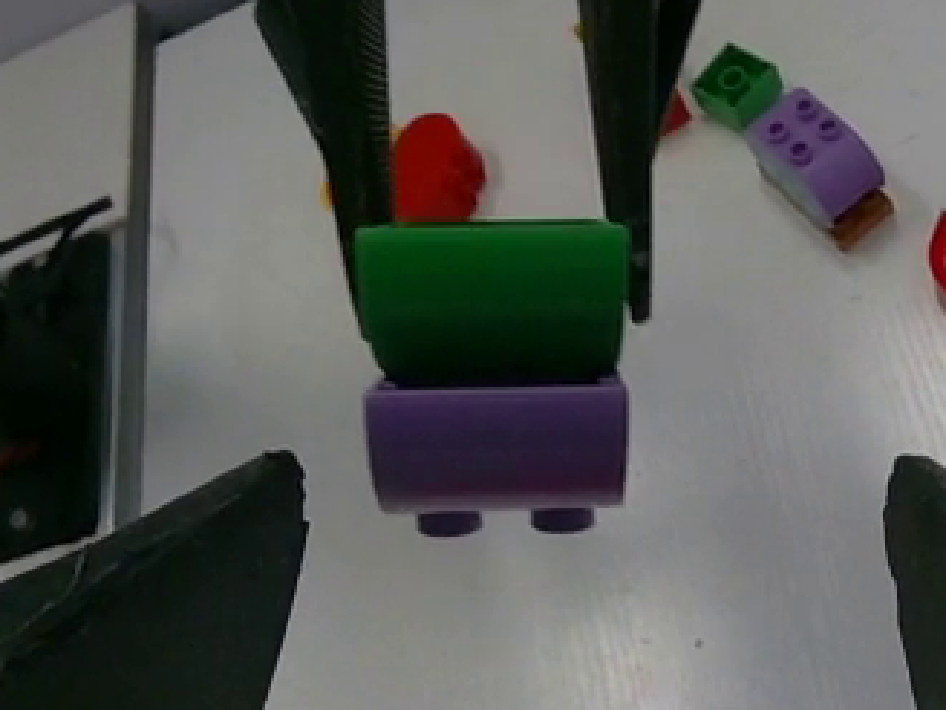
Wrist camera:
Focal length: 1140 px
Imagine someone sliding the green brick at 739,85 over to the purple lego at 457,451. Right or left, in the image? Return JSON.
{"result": "left"}
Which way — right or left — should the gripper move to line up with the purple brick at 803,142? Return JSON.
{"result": "right"}
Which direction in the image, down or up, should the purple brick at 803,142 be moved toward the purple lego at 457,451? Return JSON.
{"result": "down"}
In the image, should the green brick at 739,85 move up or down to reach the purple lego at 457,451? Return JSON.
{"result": "down"}
